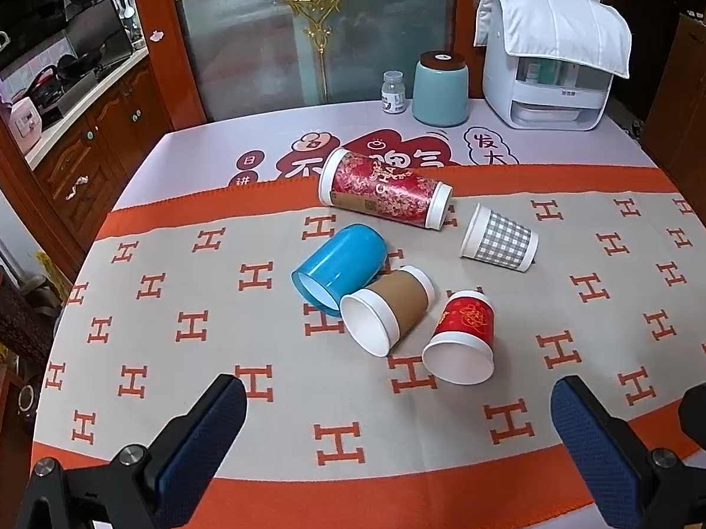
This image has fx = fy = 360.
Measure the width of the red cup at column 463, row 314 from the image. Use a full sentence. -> The width of the red cup at column 463, row 314 is 5.9 centimetres.
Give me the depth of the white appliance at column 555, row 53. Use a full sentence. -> From where the picture was taken, the white appliance at column 555, row 53 is about 50.0 centimetres away.
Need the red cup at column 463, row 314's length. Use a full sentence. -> From one end to the other, the red cup at column 463, row 314 is roughly 9.5 centimetres.
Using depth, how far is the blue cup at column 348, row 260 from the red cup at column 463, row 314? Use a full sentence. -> The Euclidean distance from the blue cup at column 348, row 260 to the red cup at column 463, row 314 measures 13.5 centimetres.
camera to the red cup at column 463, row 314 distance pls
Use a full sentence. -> The range from the camera to the red cup at column 463, row 314 is 34.5 centimetres.
